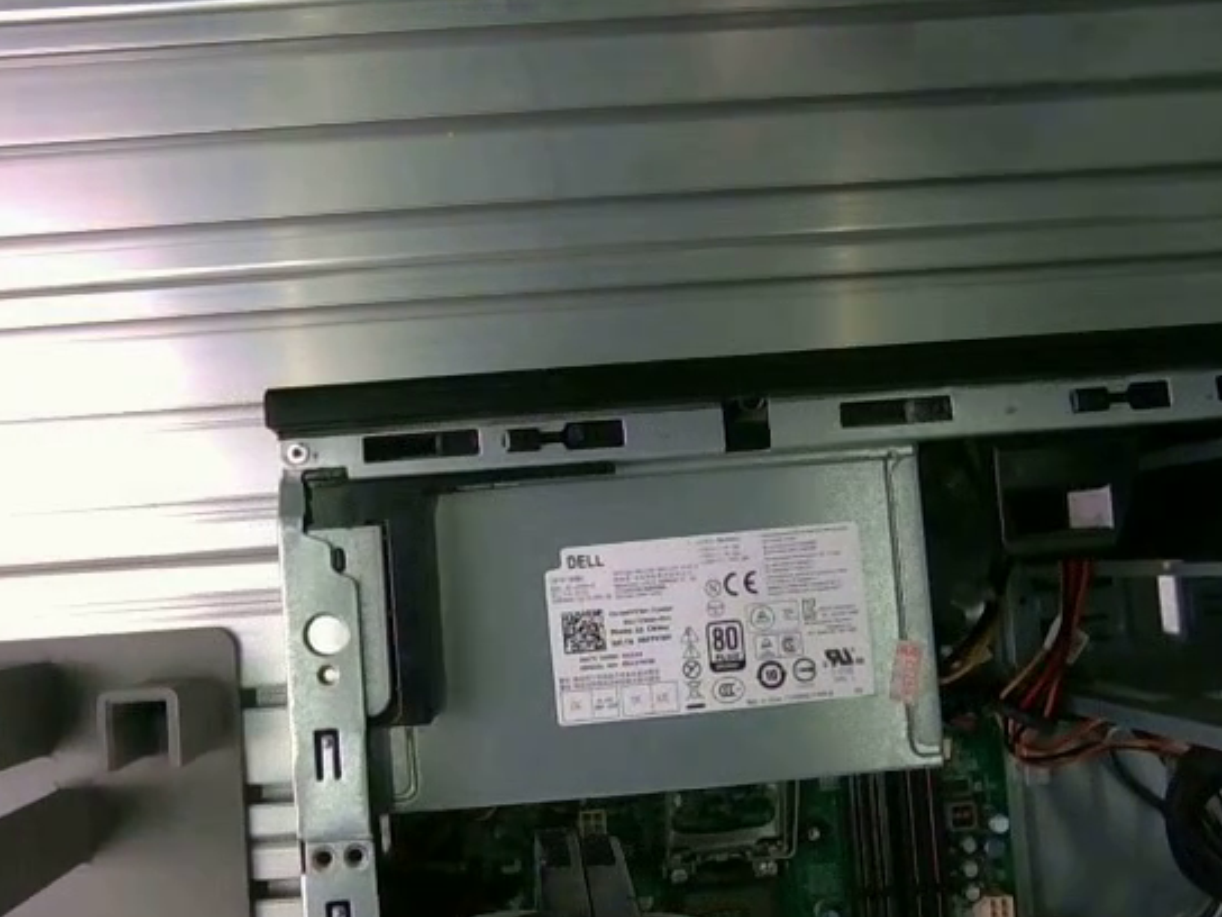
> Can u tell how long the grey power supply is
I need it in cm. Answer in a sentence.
My estimate is 11.8 cm.
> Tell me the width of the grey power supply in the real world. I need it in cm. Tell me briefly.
Looks like 7.8 cm.
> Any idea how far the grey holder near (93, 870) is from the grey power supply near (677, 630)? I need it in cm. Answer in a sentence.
I'd say 28.2 cm.
